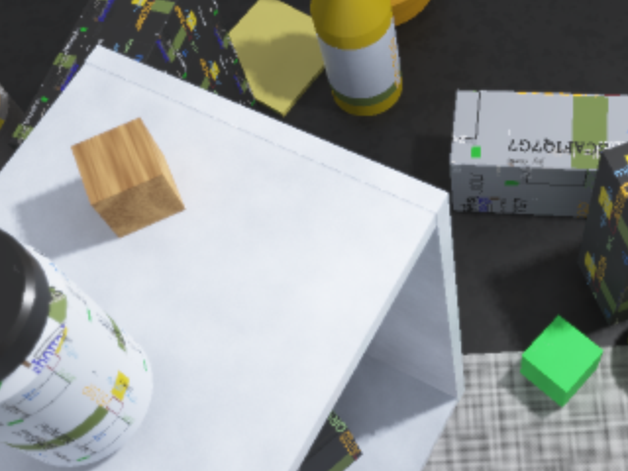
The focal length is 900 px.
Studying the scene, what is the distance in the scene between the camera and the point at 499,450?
2.105 ft

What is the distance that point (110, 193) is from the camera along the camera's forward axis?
0.389m

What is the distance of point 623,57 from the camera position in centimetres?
77.3

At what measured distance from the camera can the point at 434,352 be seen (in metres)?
0.581

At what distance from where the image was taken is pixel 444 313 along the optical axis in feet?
1.650

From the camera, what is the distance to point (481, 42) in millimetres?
806

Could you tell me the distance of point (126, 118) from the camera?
44.6 cm
